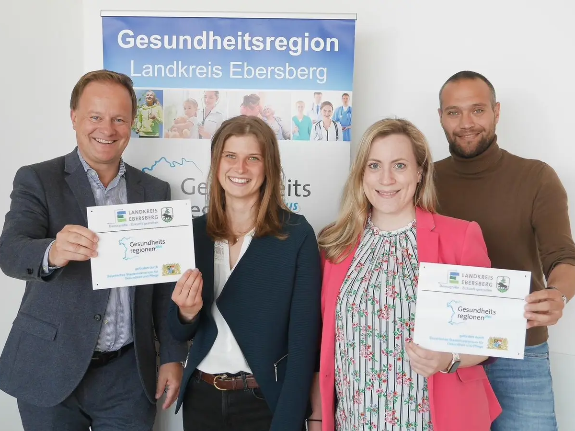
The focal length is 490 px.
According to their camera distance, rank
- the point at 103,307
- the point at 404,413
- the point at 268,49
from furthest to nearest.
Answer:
the point at 268,49 → the point at 103,307 → the point at 404,413

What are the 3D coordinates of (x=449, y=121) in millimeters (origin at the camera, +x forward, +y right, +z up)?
(2678, 884, 512)

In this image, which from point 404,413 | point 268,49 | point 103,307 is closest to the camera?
point 404,413

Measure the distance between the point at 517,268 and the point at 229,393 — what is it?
156 cm

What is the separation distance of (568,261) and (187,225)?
5.65ft

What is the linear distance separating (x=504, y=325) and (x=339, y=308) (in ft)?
2.06

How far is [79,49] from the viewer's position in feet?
11.6

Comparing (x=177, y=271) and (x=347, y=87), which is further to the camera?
(x=347, y=87)

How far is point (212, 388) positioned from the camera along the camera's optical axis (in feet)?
7.02

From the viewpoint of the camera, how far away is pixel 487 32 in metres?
3.28

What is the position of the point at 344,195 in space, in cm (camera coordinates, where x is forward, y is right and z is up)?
(229, 27, 9)

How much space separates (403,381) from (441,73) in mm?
2234

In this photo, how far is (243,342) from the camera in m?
2.09

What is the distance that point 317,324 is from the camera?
213cm

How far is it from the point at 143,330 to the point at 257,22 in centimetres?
193

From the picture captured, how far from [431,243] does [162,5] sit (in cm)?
259

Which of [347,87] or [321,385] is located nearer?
[321,385]

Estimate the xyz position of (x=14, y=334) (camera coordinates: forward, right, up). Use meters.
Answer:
(2.28, -1.25, -0.54)

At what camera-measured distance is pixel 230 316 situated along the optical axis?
2.11 metres

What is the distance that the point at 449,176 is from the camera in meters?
2.73

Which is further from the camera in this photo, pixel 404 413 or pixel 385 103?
pixel 385 103

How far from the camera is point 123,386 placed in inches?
92.4

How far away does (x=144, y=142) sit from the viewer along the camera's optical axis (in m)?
3.12
